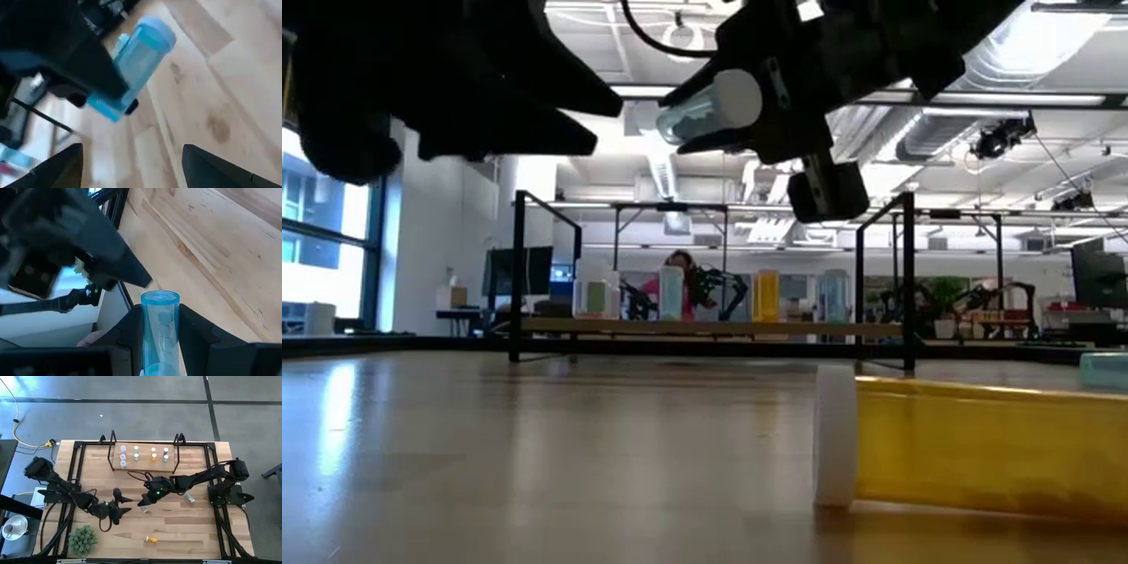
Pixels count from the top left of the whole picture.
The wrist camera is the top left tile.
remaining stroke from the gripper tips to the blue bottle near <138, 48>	0.04 metres
